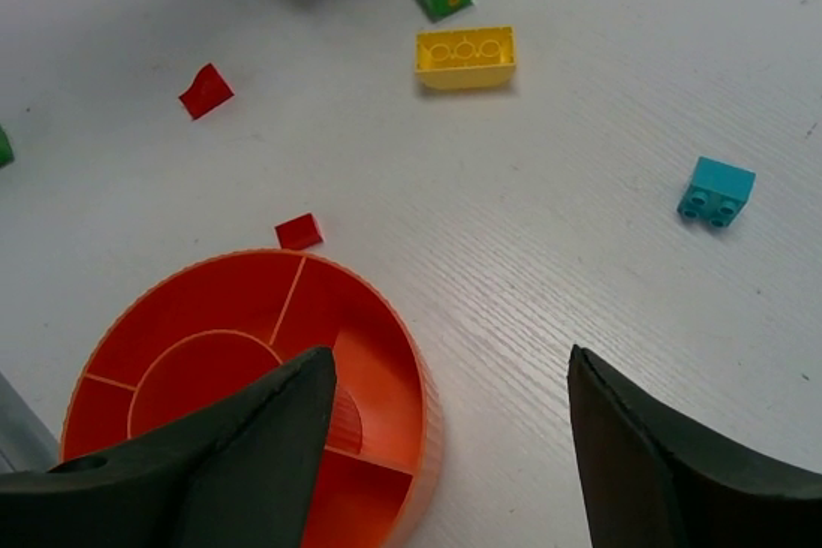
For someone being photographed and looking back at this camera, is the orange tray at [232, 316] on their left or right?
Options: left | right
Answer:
right
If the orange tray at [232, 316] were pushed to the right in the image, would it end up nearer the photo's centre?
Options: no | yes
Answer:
yes
